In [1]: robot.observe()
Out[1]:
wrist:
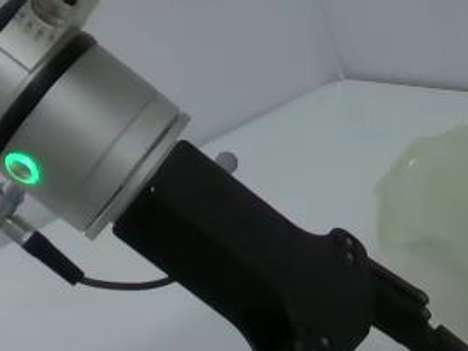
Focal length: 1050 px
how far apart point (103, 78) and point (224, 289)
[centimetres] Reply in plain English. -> Straight-line distance, point (103, 78) to point (224, 289): 7.9 centimeters.
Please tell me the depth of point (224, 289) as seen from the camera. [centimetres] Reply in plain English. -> Measured from the camera, point (224, 289) is 34.8 centimeters away.
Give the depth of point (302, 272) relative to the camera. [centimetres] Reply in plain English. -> Point (302, 272) has a depth from the camera of 35.1 centimeters.
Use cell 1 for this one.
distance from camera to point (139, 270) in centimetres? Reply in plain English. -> The depth of point (139, 270) is 73.1 centimeters.
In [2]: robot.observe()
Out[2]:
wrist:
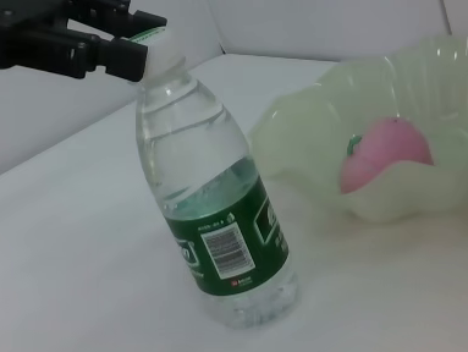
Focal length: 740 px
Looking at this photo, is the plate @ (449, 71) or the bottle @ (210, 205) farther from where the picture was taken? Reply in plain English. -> As for the plate @ (449, 71) and the bottle @ (210, 205), the farther away is the plate.
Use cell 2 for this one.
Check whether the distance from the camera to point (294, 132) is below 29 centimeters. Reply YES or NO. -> NO
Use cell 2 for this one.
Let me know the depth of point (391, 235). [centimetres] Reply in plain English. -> From the lens, point (391, 235) is about 46.8 centimeters away.
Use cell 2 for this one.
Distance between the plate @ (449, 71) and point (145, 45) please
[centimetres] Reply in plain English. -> Measured in 3D, the distance from the plate @ (449, 71) to point (145, 45) is 29.3 centimeters.
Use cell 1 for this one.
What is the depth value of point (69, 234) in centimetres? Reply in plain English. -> Point (69, 234) appears at a camera distance of 85.9 centimeters.
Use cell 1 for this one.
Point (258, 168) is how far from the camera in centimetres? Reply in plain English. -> In camera coordinates, point (258, 168) has a depth of 84.4 centimeters.
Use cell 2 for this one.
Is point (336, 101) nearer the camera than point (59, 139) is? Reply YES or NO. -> YES
